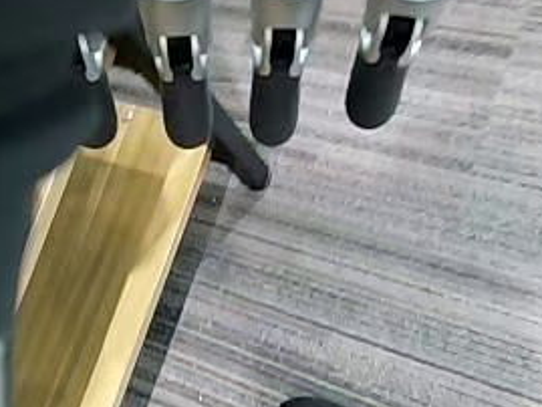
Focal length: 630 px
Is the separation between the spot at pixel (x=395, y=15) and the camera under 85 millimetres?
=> no
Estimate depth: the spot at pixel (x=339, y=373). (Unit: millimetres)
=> The spot at pixel (x=339, y=373) has a depth from the camera of 552 millimetres.
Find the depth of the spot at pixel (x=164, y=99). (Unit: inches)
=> The camera sees the spot at pixel (x=164, y=99) at a depth of 6.4 inches.
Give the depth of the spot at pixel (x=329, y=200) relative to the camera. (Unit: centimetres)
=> Seen from the camera, the spot at pixel (x=329, y=200) lies at a depth of 60.0 centimetres.
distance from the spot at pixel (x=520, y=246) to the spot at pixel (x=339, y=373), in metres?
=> The estimated distance from the spot at pixel (x=339, y=373) to the spot at pixel (x=520, y=246) is 0.178 metres.
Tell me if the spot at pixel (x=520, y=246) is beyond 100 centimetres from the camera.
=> no
